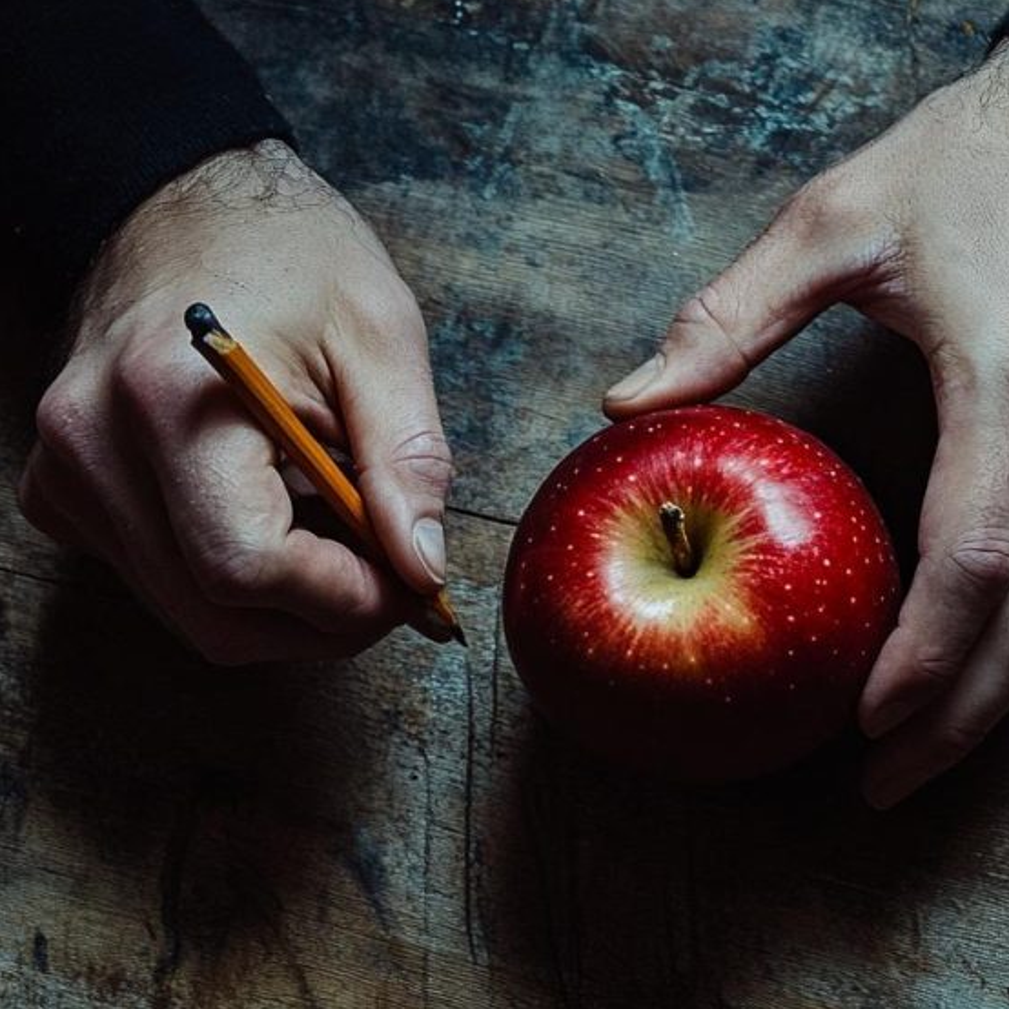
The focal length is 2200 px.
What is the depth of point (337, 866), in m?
0.495
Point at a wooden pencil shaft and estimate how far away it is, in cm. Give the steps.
Location: (294, 439)
Opposite edges: (190, 308), (461, 640)
Span in pixels = sqrt((461 - 190)^2 + (640 - 308)^2) = 429 px
True span ≈ 8.6 cm
Distance = focal length * true span / span in pixels = 2200 * 8.6 / 429 = 44.1 cm
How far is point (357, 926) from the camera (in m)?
0.492
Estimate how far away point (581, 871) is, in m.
0.494
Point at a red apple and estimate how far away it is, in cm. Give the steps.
Location: (698, 594)
Opposite edges: (505, 631), (893, 556)
Span in pixels = sqrt((893 - 505)^2 + (631 - 556)^2) = 395 px
True span ≈ 8.2 cm
Distance = focal length * true span / span in pixels = 2200 * 8.2 / 395 = 45.7 cm
